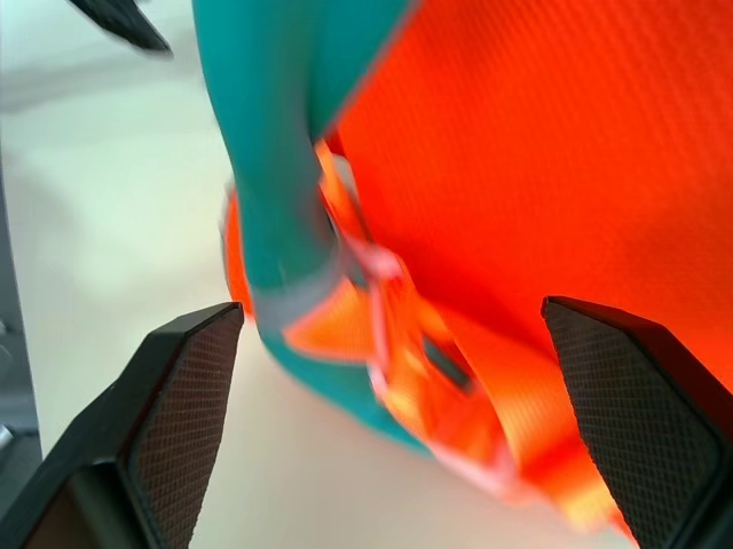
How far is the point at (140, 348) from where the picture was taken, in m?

~0.074 m

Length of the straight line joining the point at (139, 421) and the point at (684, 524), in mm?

~76 mm

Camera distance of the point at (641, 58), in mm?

~81 mm

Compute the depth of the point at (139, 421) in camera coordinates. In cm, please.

~5.9 cm

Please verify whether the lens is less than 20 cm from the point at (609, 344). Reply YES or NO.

YES

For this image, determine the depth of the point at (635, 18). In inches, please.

~3.2 in

